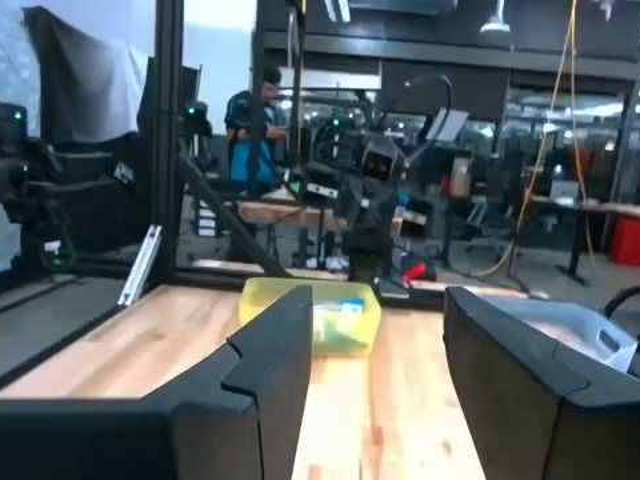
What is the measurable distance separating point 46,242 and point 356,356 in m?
0.628

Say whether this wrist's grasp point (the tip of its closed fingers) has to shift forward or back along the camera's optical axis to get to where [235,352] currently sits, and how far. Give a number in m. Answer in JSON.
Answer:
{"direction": "back", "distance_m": 0.037}

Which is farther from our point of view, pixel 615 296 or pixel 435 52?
pixel 435 52

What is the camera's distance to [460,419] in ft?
1.467

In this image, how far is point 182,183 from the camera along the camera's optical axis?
30.76 inches

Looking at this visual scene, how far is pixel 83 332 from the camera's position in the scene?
596 mm

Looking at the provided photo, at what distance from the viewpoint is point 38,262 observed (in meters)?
0.828

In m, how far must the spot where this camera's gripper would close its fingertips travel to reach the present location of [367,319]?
0.464

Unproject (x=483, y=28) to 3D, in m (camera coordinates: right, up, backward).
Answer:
(1.442, 1.864, -3.699)

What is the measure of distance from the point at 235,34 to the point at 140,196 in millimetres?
3136

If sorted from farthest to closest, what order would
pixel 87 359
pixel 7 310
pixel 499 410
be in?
pixel 7 310
pixel 87 359
pixel 499 410

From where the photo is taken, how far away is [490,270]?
3.459m

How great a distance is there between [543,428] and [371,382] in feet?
1.547

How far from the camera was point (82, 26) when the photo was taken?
3.234m

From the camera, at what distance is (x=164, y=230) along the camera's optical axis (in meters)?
0.789

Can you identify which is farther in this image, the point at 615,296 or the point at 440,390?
the point at 615,296

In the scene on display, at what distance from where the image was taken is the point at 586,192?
379.5 cm

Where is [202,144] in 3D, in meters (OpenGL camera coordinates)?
(-0.632, 0.515, -2.376)

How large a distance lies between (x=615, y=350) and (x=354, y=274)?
40.6 centimetres

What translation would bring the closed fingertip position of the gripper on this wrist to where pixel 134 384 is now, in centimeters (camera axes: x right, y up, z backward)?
(-21.8, -13.9, -37.2)

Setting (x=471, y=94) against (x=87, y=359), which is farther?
(x=471, y=94)

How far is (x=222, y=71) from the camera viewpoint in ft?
11.799

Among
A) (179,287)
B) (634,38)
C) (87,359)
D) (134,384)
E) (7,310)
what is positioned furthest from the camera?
(634,38)

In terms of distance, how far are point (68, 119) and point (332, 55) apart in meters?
2.222

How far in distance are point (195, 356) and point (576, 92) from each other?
4244mm

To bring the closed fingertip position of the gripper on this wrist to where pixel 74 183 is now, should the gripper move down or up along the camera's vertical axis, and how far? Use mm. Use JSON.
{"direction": "up", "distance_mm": 122}

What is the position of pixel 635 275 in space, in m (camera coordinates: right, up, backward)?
(2.752, -0.308, -3.578)
